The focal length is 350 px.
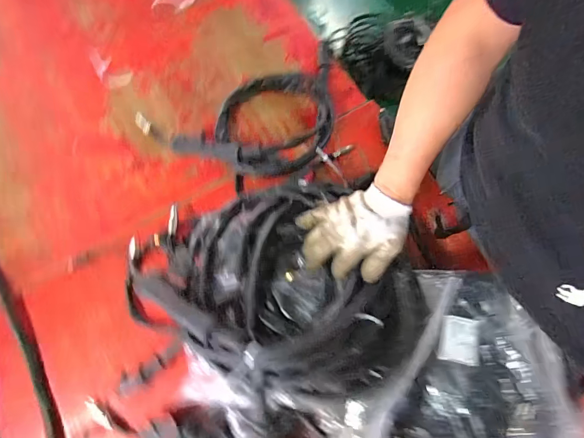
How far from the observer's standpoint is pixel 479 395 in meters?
0.526

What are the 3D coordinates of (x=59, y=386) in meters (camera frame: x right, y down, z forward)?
(-0.420, 0.302, 0.623)

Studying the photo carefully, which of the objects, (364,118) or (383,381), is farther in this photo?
(364,118)

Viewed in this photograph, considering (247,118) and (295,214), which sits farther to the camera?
(247,118)

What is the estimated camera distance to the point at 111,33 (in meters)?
0.828

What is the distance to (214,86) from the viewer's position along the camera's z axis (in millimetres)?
810

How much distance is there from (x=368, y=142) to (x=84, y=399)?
750mm

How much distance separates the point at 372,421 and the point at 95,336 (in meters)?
0.527

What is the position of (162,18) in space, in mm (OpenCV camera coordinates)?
(-319, -492, 849)

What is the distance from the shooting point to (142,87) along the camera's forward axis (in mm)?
803

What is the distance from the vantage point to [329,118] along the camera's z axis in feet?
2.408

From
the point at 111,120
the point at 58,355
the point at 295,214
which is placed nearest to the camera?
the point at 295,214

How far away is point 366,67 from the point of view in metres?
1.618

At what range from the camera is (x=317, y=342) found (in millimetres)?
472

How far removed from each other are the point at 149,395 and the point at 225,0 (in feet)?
3.039

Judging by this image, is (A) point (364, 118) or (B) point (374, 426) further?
(A) point (364, 118)

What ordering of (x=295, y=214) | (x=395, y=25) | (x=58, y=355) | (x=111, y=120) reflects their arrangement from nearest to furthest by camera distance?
(x=295, y=214), (x=58, y=355), (x=111, y=120), (x=395, y=25)

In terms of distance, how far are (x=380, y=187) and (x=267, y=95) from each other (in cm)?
40.2

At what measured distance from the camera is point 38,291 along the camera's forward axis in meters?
0.670

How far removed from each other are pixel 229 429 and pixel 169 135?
23.72 inches

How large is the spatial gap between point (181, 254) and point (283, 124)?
15.10 inches

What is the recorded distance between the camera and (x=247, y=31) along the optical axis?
2.786 ft

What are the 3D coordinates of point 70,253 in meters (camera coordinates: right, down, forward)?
(-0.443, 0.069, 0.691)
